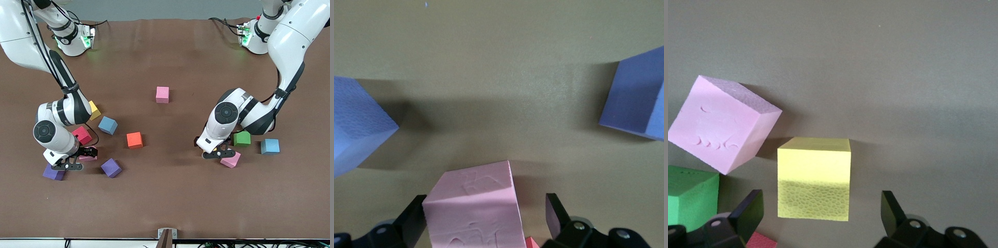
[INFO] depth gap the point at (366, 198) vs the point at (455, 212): 6 cm
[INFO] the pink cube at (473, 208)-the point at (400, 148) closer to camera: the pink cube at (473, 208)
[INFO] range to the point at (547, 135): 18 cm
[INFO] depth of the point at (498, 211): 13 cm
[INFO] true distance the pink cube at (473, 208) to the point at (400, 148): 10 cm
